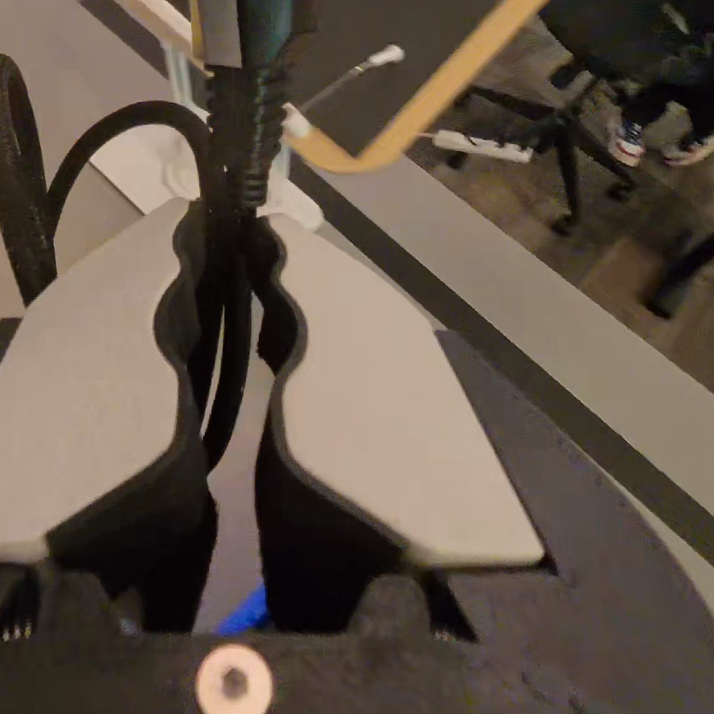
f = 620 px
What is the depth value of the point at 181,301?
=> approx. 3.8 inches
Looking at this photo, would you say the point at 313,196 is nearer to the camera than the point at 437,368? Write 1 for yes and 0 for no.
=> 0
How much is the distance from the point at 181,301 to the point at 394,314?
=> approx. 1.3 inches
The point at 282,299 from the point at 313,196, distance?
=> approx. 23.3 inches
